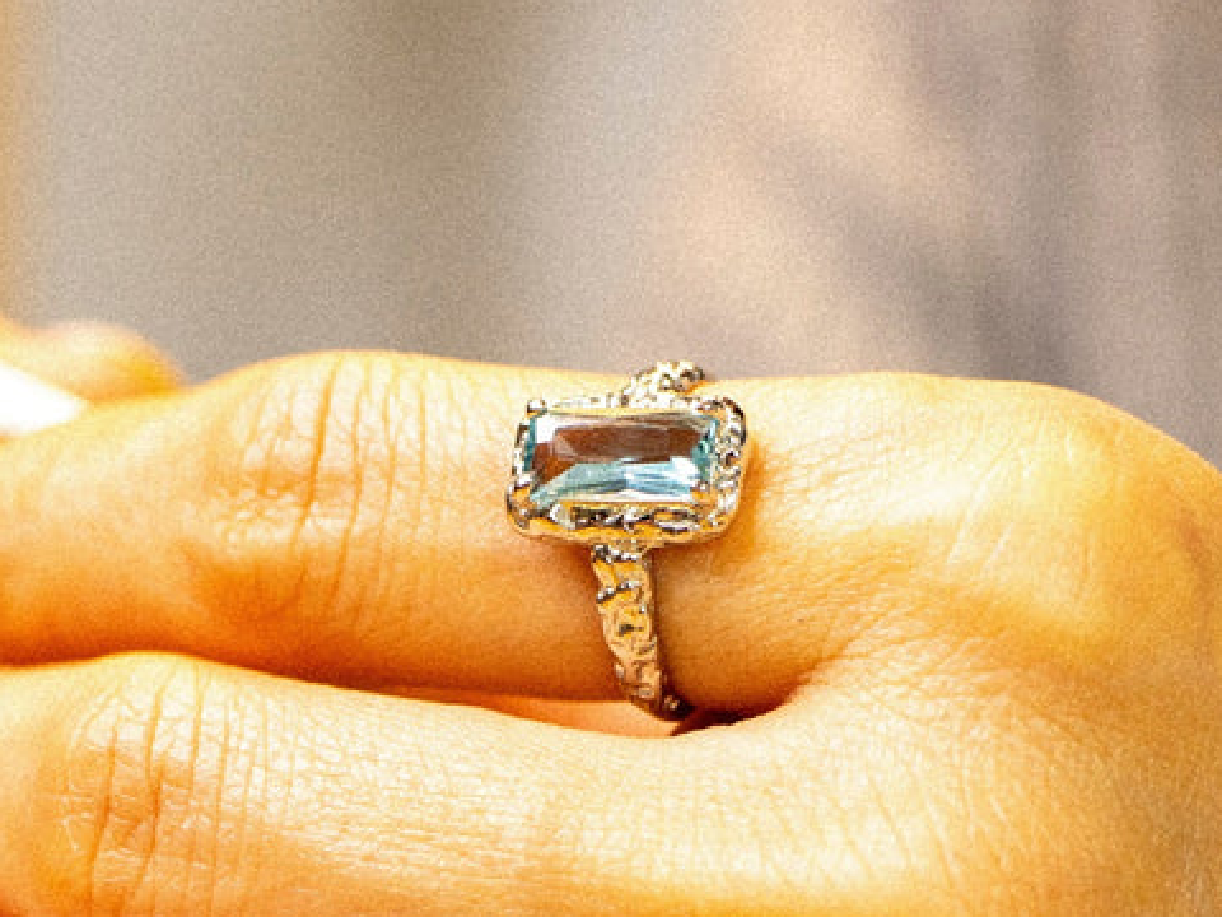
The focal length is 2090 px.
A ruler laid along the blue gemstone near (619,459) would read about 1 centimeter.
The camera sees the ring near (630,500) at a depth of 12 centimeters.
